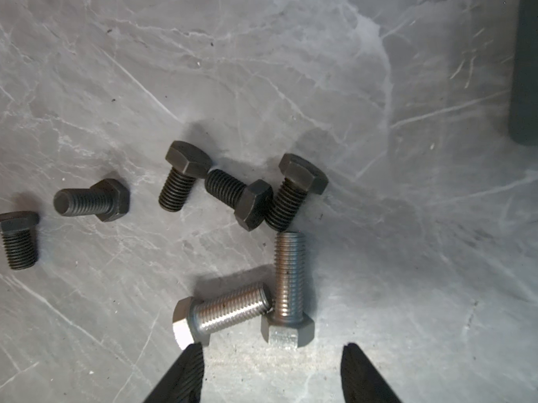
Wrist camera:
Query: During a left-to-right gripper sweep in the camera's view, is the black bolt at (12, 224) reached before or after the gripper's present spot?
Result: Before.
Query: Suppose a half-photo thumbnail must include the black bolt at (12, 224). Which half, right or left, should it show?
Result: Left.
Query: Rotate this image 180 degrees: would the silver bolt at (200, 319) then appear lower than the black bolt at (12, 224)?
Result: No.
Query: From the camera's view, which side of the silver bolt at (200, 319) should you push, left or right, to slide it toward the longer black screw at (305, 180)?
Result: Left.
